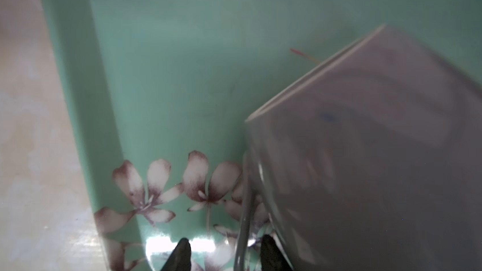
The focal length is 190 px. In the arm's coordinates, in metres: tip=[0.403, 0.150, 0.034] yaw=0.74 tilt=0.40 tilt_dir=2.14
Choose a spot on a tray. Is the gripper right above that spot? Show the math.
Tray: at (174, 55)
Going straight down, the gripper lands at: (220, 227)
Gap right in the picture ≈ -0.024 m
Gap up in the picture ≈ 0.088 m
Picture right, in the arm's axes = (cos(yaw), sin(yaw)) = (cos(0.74), sin(0.74)) = (0.738, 0.674)
Picture up, in the arm's axes = (-sin(yaw), cos(yaw)) = (-0.674, 0.738)
Move = gap right × picture right + gap up × picture up = -0.024 × (0.738, 0.674) + 0.088 × (-0.674, 0.738) = (-0.077, 0.049) m
New position = tip + move = (0.403, 0.150) + (-0.077, 0.049) = (0.326, 0.199) m
Length of the move = √((-0.077)² + 0.049²) = 0.091 m
Lined up (within 0.02 m)? 0.091 ≥ 0.02, so no
